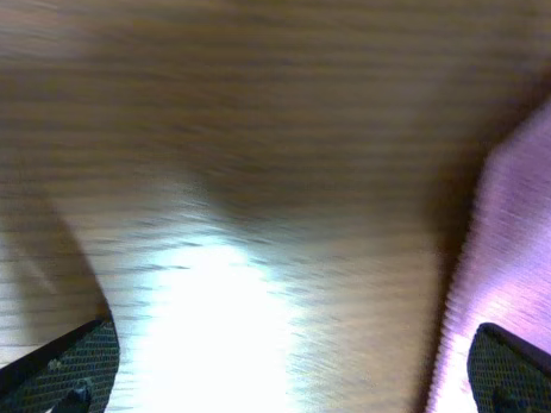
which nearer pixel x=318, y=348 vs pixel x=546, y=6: Pixel x=546, y=6.
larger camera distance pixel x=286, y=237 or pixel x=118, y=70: Pixel x=286, y=237.
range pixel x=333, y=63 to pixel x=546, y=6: 5 cm.
